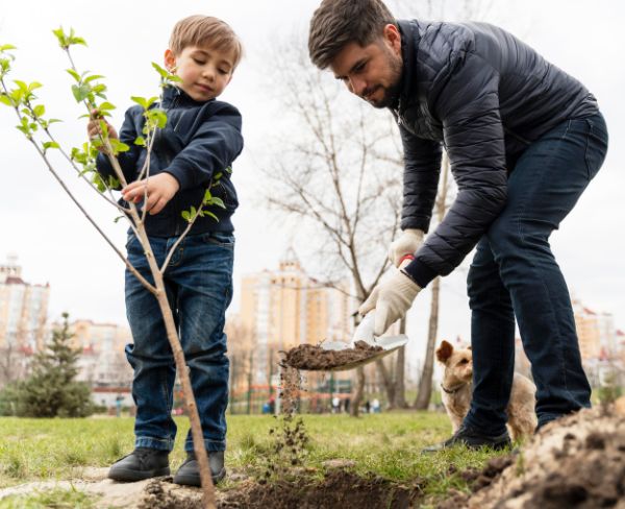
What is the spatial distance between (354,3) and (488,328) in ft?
5.85

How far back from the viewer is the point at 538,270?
7.63 feet

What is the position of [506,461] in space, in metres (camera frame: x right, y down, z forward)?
(0.52, 0.55, 1.55)

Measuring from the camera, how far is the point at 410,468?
8.07 feet

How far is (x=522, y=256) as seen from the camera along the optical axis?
2.35 m

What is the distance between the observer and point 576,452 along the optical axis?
1262mm

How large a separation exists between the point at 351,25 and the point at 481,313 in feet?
5.40

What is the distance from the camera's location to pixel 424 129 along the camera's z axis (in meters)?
2.86

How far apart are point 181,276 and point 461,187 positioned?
4.51 ft

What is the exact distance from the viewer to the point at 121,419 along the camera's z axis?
12086 millimetres

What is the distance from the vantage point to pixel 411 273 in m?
2.48

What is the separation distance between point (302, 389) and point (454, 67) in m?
1.52

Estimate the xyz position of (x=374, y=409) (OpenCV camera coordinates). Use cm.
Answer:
(327, 815, 3048)

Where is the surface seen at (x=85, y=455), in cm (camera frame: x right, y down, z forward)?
(-142, 126, 362)

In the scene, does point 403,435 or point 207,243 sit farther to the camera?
point 403,435

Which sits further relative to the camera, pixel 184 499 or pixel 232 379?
pixel 232 379

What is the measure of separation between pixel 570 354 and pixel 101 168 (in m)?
2.25

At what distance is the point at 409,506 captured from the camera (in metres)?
2.15

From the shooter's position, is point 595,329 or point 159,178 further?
point 595,329

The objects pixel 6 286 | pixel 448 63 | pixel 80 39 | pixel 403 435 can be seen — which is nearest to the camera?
pixel 80 39

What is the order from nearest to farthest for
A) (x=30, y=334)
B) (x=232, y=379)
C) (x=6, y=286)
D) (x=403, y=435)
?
(x=403, y=435) → (x=232, y=379) → (x=30, y=334) → (x=6, y=286)

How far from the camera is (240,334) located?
54312mm

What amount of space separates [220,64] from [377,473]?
208 cm
